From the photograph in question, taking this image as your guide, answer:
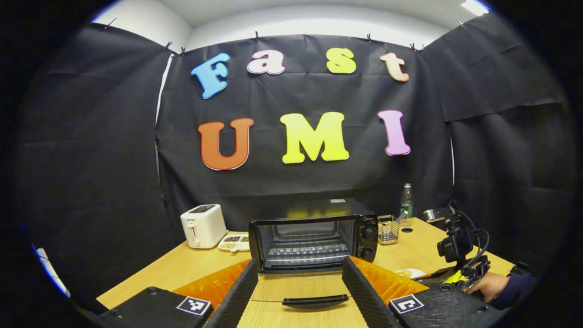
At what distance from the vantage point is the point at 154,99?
799 millimetres

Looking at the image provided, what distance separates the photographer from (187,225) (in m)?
0.57

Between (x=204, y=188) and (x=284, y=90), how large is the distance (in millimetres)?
711

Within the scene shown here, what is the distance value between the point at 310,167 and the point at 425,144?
670 millimetres

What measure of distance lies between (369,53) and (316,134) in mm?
755

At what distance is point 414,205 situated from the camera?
2.749 feet

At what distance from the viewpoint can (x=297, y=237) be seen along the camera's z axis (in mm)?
597

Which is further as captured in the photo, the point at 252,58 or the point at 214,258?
the point at 252,58

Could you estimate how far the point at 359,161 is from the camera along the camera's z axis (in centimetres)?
88.1

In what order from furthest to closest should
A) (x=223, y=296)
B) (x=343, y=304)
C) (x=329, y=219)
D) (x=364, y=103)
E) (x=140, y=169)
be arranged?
(x=364, y=103) → (x=140, y=169) → (x=329, y=219) → (x=343, y=304) → (x=223, y=296)

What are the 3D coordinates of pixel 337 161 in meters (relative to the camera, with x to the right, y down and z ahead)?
(0.221, -0.013, 0.888)

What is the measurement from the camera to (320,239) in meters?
0.56

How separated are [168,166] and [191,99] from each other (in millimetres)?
439

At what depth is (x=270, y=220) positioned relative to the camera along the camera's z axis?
0.42m

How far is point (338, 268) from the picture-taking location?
0.41 meters

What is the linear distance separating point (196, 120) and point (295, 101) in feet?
1.79

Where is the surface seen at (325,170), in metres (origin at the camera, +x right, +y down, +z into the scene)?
(0.160, 0.033, 0.887)

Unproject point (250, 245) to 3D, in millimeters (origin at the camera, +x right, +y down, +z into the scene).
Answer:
(-104, 226, 417)

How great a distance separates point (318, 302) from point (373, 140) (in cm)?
84.6

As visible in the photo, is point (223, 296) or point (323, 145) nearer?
point (223, 296)

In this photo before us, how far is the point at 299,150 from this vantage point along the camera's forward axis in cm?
90.9

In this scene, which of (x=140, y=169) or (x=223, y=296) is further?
(x=140, y=169)

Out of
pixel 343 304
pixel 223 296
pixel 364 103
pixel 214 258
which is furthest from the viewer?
pixel 364 103
